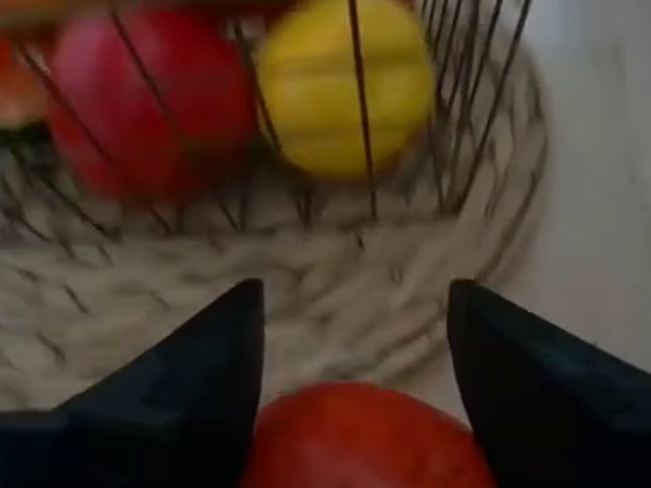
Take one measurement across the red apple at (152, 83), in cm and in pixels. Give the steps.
Physical size: about 7.6 cm
Opposite edges: (152, 11), (152, 202)
Size in pixels = 202 - 11 = 191 px
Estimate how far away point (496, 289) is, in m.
0.220
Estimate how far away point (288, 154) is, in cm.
22.1
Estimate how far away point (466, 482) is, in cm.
8.4
